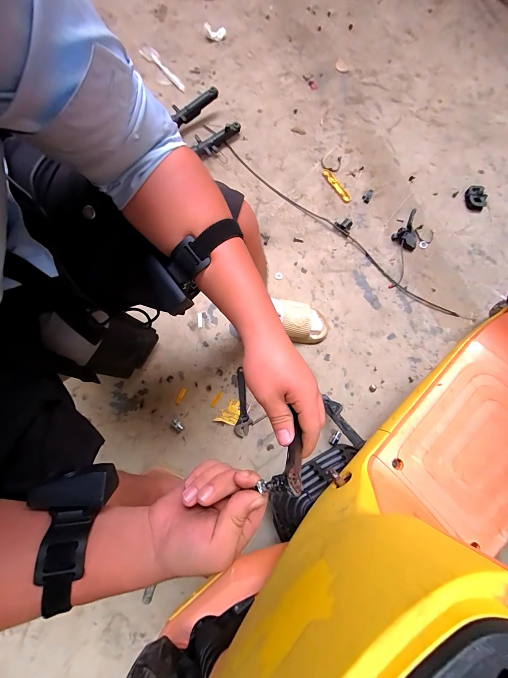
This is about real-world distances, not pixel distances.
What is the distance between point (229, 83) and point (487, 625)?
1594mm

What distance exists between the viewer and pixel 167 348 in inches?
34.94

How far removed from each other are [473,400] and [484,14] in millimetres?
1632

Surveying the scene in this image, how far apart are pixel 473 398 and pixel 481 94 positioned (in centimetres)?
131.5

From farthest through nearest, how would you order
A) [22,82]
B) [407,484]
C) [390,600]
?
1. [407,484]
2. [390,600]
3. [22,82]

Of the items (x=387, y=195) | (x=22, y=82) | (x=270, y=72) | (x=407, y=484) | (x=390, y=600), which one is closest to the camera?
(x=22, y=82)

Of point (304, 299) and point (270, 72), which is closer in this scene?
point (304, 299)

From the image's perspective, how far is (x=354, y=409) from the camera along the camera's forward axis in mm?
849

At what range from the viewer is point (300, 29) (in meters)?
1.155

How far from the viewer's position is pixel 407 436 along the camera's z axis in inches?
20.57

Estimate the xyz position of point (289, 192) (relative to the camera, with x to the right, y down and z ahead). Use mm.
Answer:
(129, -535, 1013)

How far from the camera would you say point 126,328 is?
2.359 feet

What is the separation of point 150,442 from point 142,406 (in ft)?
0.367

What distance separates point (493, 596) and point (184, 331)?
2.723 ft

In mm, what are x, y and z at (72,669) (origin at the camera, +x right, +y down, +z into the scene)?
(-489, 890, 748)

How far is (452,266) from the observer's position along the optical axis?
940 mm

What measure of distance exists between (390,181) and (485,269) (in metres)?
0.445

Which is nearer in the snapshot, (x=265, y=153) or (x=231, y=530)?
(x=231, y=530)

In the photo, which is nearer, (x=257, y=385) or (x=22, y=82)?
(x=22, y=82)

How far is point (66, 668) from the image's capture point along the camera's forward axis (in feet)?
2.458

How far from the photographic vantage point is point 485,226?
96.0 cm

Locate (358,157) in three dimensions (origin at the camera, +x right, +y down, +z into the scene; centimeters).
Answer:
(39.2, -68.1, 104.0)

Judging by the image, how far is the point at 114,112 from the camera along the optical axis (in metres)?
0.219
